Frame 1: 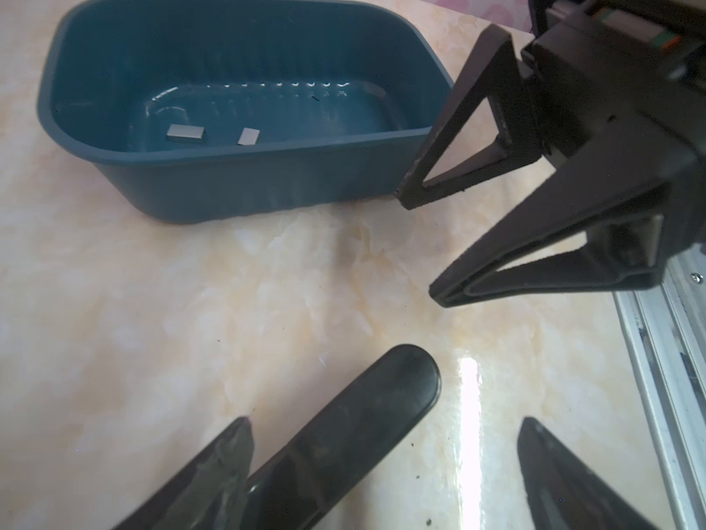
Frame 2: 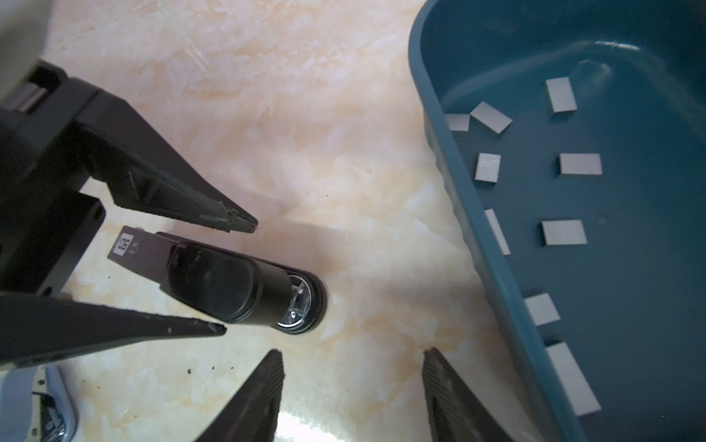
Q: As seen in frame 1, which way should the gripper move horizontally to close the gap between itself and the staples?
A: left
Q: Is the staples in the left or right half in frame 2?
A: right
